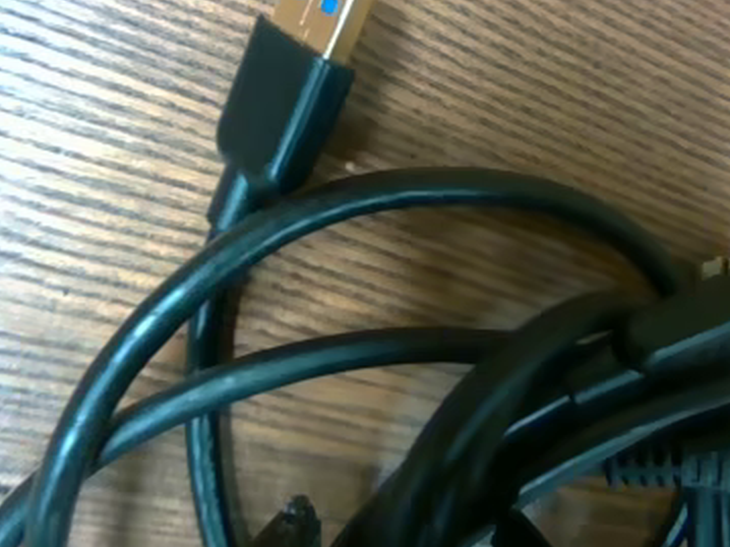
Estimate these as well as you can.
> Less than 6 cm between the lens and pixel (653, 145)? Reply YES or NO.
NO
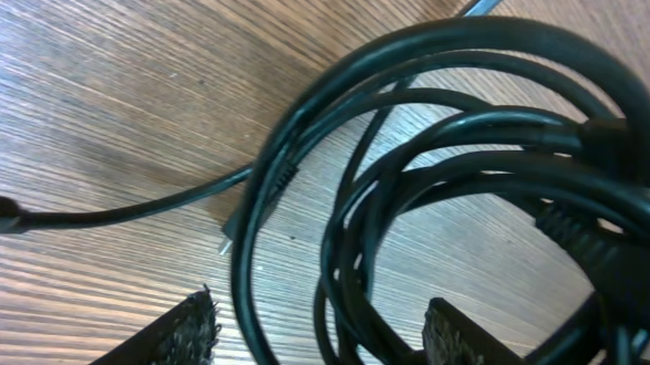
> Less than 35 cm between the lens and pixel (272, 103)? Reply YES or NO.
YES
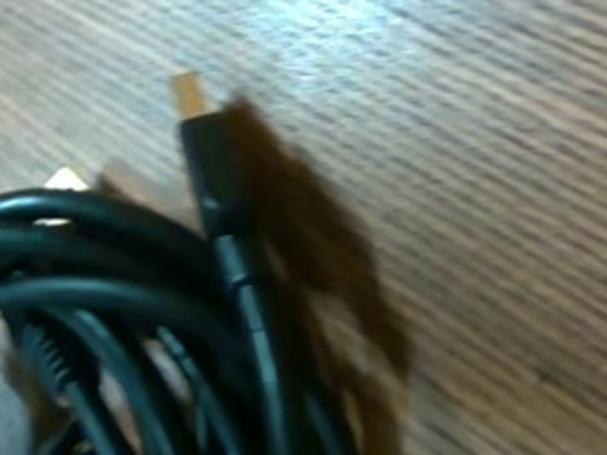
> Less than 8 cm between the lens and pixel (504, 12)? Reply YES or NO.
NO
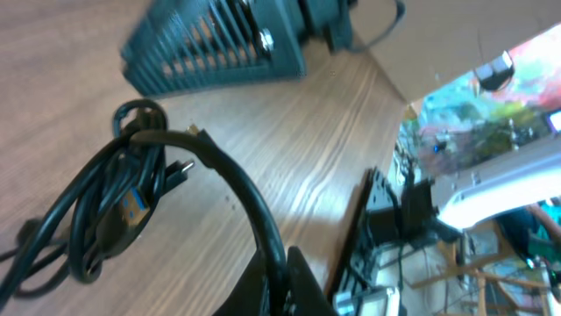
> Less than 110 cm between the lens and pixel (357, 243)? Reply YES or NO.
YES
